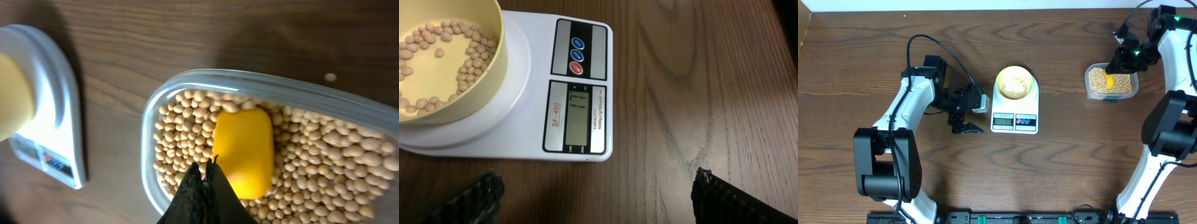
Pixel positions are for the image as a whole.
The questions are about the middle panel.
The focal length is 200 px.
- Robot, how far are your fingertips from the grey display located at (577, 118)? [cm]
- 9.8 cm
